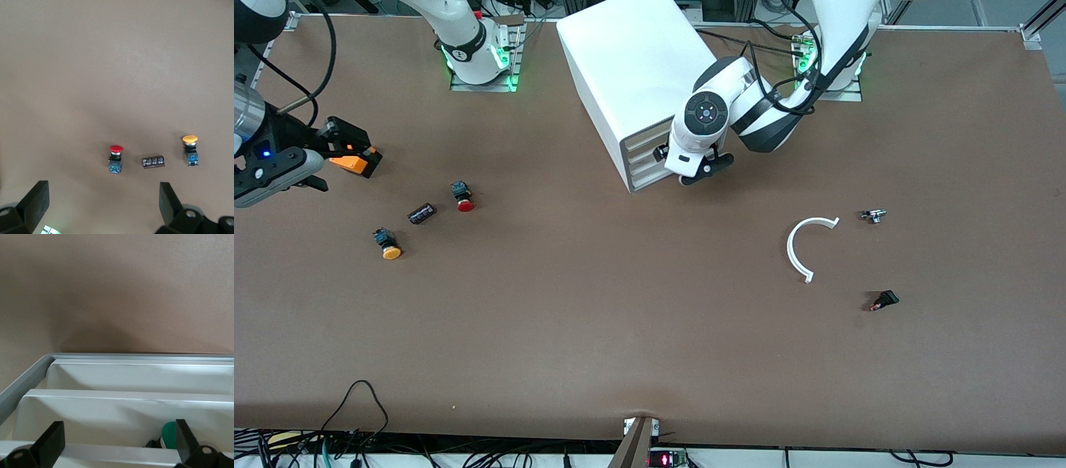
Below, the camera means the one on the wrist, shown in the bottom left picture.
how far to the stacked drawer at x=141, y=402 from the fingertips
Report lengths in centimetres. Tell me briefly.
=> About 3.4 centimetres.
